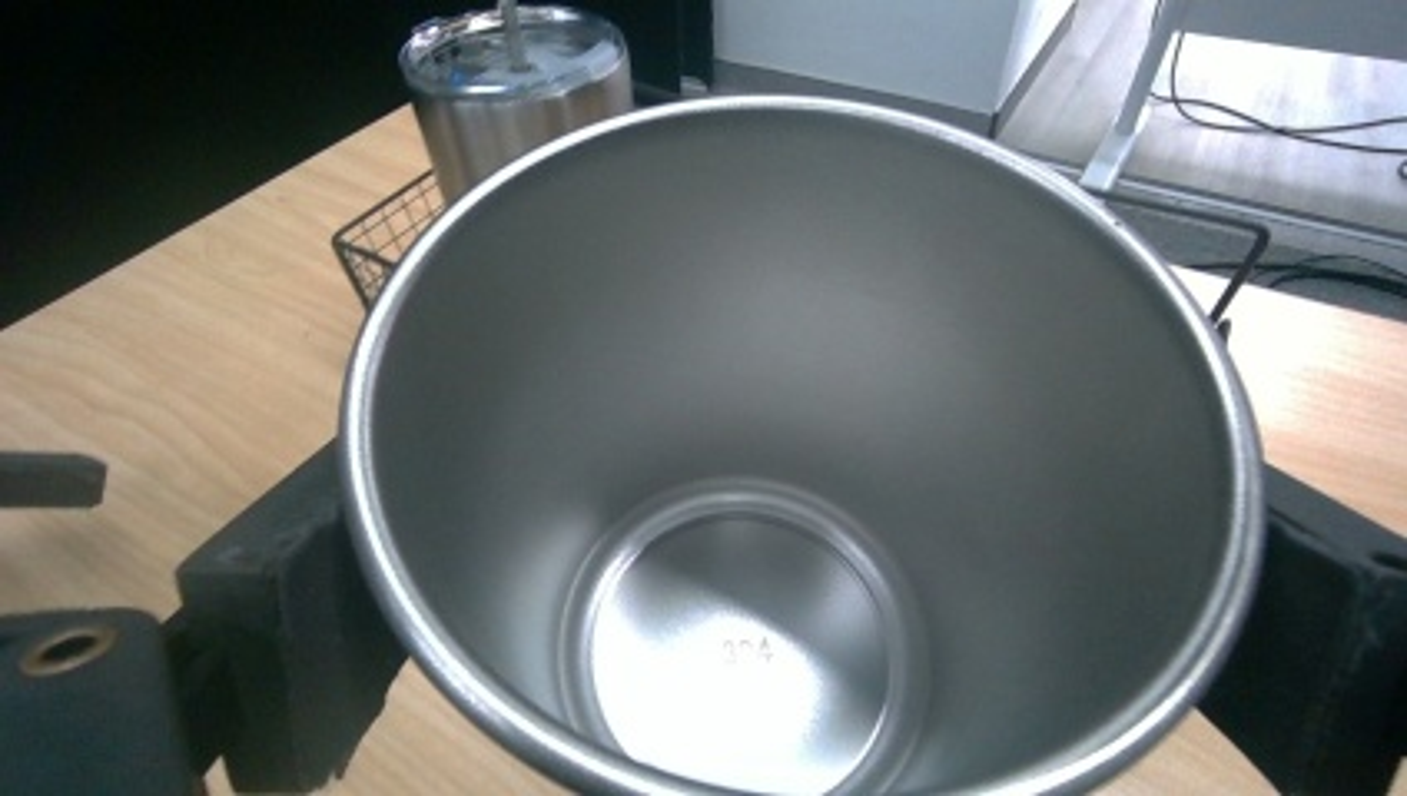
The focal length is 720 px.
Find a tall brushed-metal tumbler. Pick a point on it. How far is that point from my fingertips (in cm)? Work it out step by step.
Where the fingertips would meet: at (759, 439), depth ~ 11.2 cm
Tall brushed-metal tumbler: at (516, 74), depth ~ 26.0 cm
Forward = object depth - fingertip depth = 26.0 - 11.2 = 14.8 cm
Right of the fingertips ~ -7.6 cm
Down from the fingertips ~ -12.3 cm
Straight-line distance = sqrt(forward**2 + right**2 + down**2) = sqrt(14.8**2 + (-7.6)**2 + (-12.3)**2) = 20.7 cm
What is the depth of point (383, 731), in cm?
26.8
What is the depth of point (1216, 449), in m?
0.068
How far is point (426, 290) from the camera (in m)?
0.075
